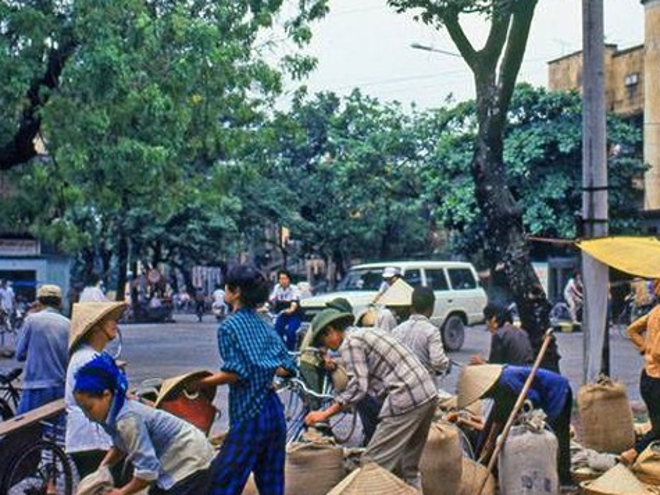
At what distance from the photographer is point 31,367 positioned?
8.83 meters

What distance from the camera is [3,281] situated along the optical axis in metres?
47.8

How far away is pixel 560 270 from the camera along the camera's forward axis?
1654 inches

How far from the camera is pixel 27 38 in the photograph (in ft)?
65.3

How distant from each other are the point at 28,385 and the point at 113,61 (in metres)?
11.2

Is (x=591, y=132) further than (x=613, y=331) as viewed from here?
No

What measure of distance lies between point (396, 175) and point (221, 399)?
34.0m

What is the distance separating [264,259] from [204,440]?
170 ft

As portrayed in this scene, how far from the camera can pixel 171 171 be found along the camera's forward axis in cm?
2177

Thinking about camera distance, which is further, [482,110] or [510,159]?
[510,159]

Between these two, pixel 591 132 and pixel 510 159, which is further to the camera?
pixel 510 159

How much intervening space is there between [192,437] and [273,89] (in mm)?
17685

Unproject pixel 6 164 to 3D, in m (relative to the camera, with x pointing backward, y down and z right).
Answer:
(-21.76, -1.46, -5.73)

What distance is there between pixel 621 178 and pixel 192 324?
15.1 metres

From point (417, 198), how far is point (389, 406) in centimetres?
4235

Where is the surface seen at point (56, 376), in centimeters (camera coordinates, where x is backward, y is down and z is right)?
(-881, 92, -196)

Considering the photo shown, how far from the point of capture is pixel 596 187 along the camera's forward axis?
11782 mm

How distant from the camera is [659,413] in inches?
369

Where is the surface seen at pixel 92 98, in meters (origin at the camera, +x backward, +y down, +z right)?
(-19.88, -2.42, -3.85)

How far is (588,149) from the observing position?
465 inches

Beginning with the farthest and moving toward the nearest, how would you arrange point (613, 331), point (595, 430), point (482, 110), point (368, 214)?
point (368, 214)
point (613, 331)
point (482, 110)
point (595, 430)

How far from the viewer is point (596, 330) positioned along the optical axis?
38.7 ft

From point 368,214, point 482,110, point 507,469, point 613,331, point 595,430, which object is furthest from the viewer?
point 368,214
